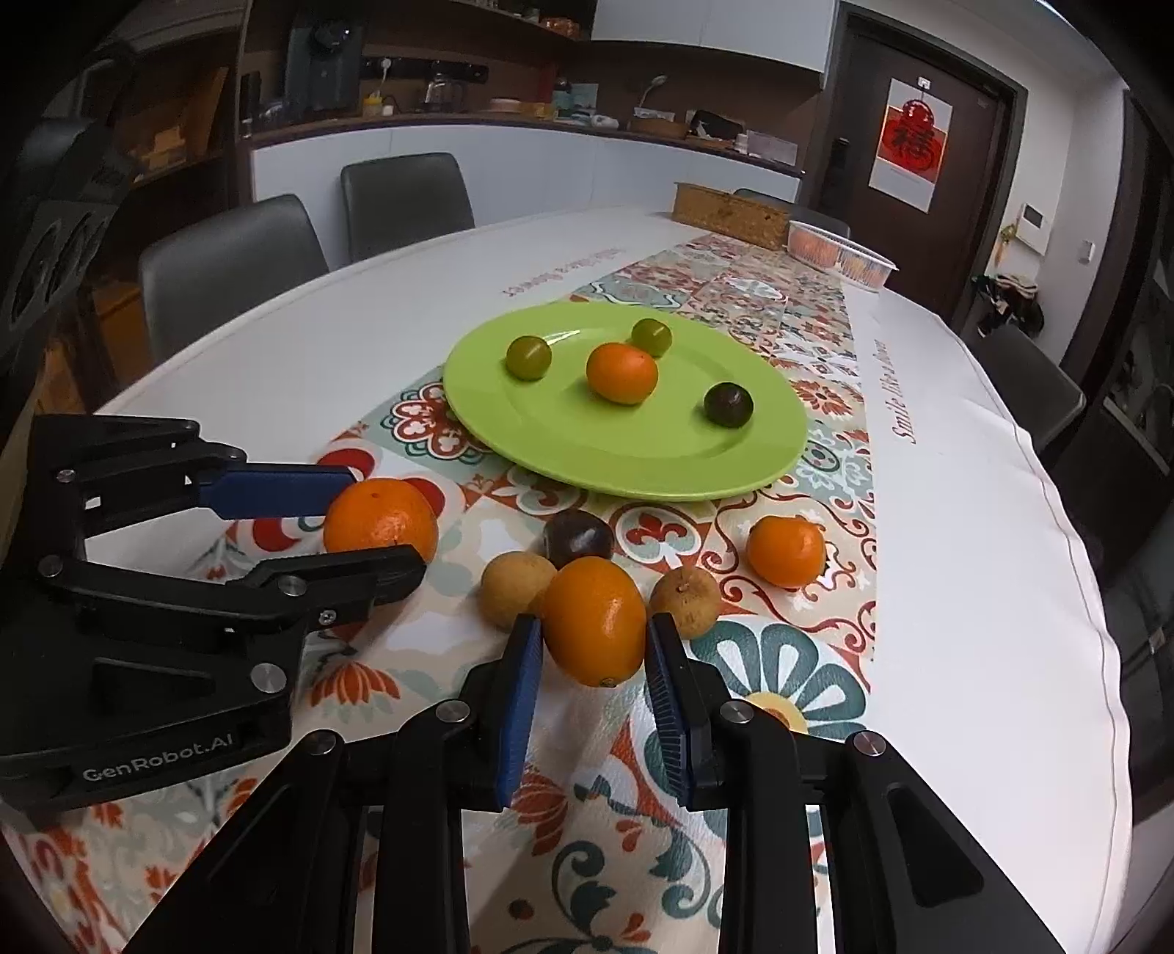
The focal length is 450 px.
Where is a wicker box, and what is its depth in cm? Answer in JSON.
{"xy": [748, 220], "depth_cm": 80.5}
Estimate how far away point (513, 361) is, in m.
0.26
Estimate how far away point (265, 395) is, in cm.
24.8
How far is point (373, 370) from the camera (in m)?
0.28
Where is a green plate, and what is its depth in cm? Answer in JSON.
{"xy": [658, 448], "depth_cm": 23.6}
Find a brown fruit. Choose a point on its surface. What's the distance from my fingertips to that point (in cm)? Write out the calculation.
Where the fingertips would meet: pixel (597, 629), depth ≈ 12.9 cm
Brown fruit: pixel (687, 594), depth ≈ 15.1 cm
Ahead = object depth - fingertip depth = 15.1 - 12.9 = 2.2 cm
Right of the fingertips ≈ 3.1 cm
Down from the fingertips ≈ -0.6 cm
Total distance = sqrt(ahead^2 + right^2 + down^2) = sqrt(2.2^2 + 3.1^2 + (-0.6)^2) = 3.8 cm
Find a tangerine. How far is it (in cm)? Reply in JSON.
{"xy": [381, 511], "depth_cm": 13.1}
